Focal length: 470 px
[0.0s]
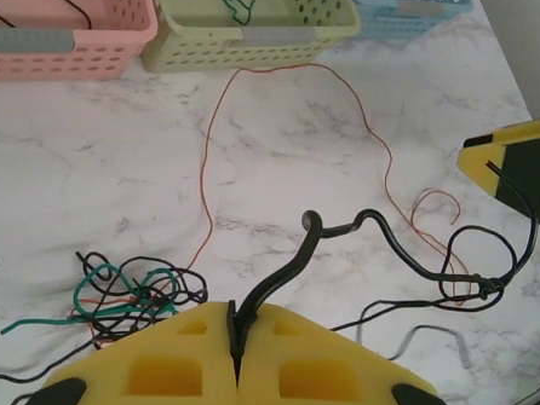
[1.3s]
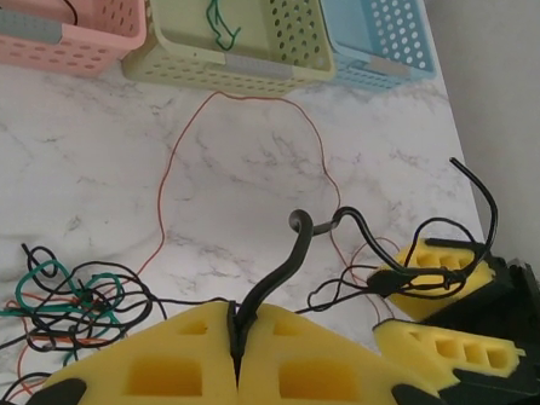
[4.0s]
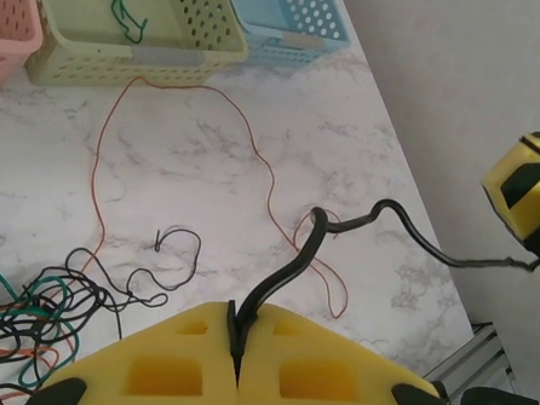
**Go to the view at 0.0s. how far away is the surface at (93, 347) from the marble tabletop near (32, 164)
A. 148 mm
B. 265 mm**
A.

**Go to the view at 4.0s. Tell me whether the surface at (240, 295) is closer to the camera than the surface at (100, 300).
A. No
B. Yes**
A.

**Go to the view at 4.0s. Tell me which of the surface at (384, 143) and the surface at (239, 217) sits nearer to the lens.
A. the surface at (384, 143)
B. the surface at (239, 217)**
B.

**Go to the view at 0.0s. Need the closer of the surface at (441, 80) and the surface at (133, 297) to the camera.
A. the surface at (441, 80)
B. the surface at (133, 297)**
B.

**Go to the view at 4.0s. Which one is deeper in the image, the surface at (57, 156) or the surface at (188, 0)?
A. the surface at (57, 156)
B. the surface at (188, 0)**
B.

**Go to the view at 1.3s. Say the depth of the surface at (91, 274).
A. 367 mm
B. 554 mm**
A.

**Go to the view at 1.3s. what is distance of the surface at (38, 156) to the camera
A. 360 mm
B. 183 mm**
A.

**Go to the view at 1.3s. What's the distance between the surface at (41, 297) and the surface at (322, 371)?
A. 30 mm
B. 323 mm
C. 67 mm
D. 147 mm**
B.

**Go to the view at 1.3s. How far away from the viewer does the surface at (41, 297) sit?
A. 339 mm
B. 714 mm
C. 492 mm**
A.

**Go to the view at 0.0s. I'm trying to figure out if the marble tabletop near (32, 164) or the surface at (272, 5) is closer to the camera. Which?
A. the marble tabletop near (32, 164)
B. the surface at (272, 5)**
A.

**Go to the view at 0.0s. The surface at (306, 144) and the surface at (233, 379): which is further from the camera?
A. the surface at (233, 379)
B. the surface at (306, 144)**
B.

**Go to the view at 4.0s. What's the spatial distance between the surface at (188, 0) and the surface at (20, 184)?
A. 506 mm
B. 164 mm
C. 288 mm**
C.

